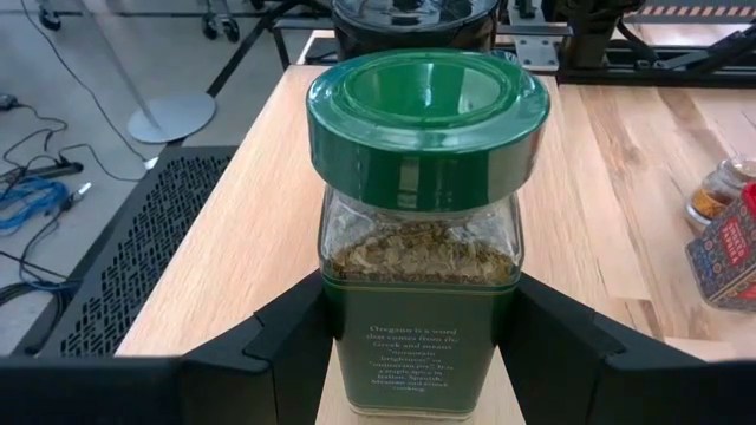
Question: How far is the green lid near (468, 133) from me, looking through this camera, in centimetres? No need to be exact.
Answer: Roughly 6 centimetres

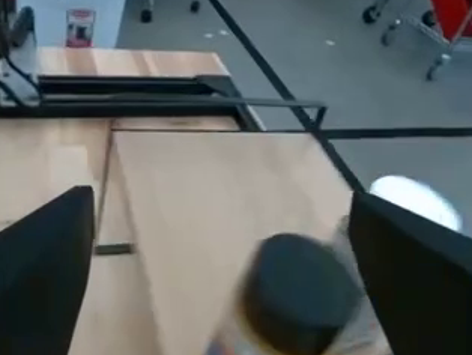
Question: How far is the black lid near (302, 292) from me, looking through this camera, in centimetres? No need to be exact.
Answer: Roughly 18 centimetres

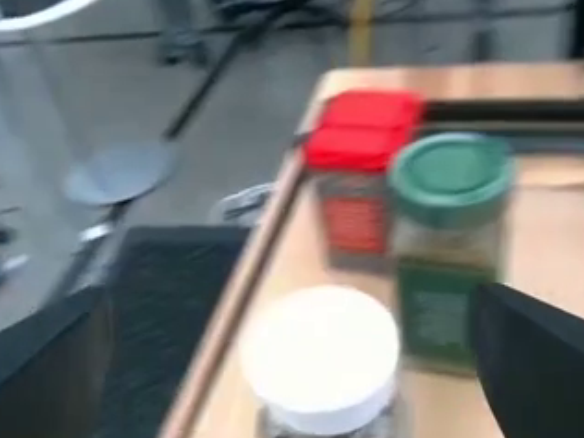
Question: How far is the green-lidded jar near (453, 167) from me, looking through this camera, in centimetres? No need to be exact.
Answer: Roughly 23 centimetres

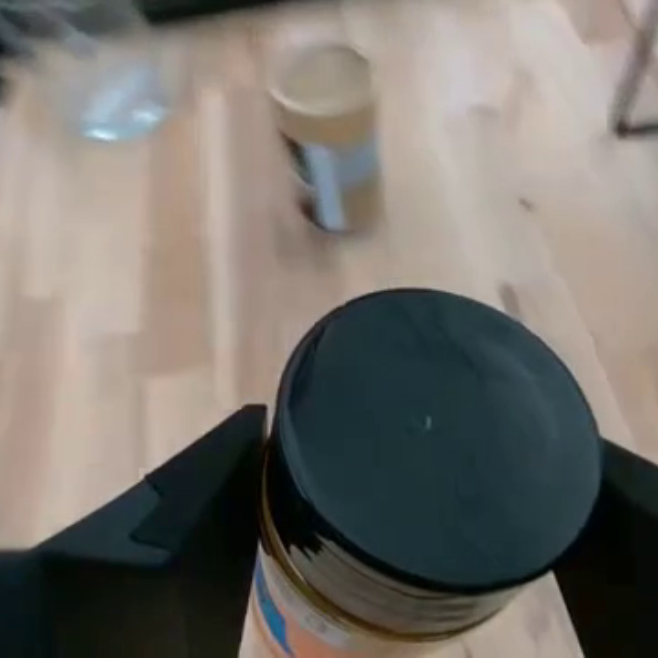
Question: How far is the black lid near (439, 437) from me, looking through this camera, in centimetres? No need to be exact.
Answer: Roughly 8 centimetres

